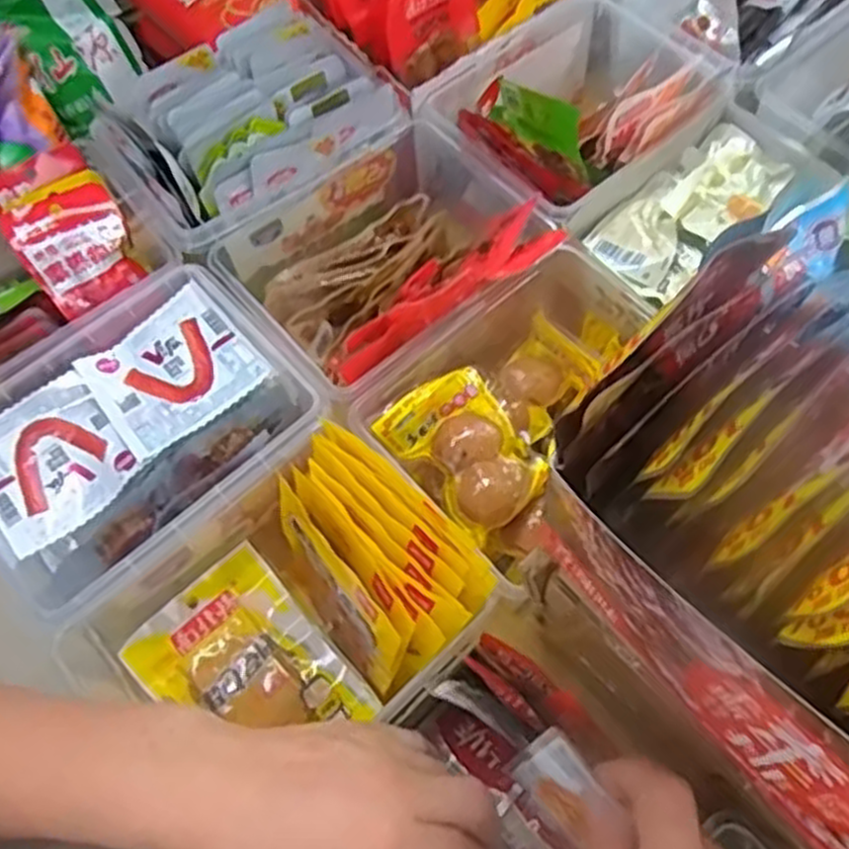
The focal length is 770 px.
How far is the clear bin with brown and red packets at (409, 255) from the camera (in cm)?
56.2
